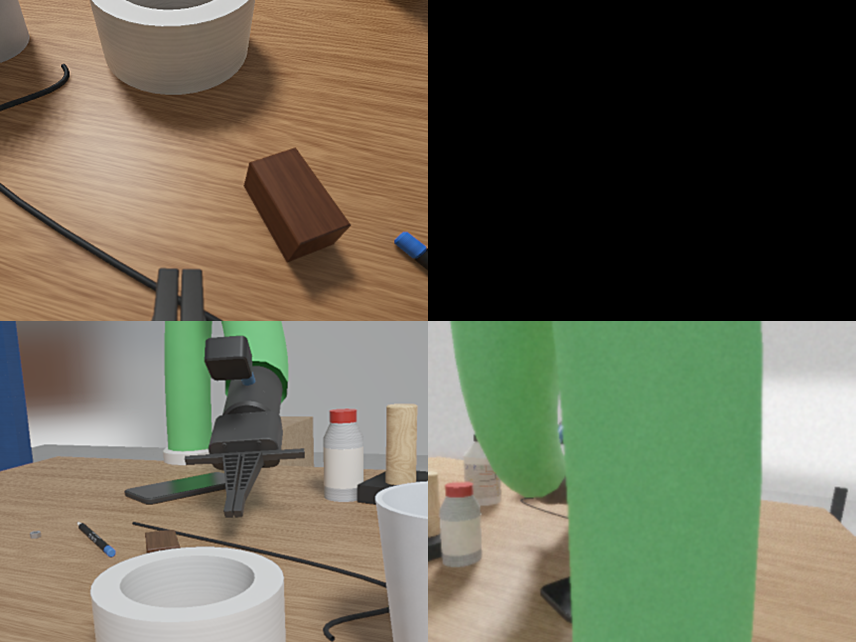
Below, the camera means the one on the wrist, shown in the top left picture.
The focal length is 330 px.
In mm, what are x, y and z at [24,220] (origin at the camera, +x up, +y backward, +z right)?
(-31, -161, -99)

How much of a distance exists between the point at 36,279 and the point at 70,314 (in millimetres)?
25

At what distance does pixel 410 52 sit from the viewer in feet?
0.852

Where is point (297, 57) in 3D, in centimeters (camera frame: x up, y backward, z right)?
(7.3, -25.2, 5.9)

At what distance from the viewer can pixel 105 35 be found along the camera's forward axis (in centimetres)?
20.7

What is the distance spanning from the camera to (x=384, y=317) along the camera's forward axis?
0.144 m

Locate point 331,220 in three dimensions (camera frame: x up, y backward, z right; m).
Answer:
(-0.027, -0.146, 0.051)

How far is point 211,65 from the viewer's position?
21.4 centimetres

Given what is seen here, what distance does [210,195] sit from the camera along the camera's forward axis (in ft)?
0.579

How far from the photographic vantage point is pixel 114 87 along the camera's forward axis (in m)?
0.224

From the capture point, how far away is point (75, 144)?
0.633ft

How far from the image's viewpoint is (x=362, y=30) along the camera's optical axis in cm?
27.4

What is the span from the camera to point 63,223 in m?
0.161

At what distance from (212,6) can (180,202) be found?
0.114m

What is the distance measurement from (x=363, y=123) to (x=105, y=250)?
0.559 ft
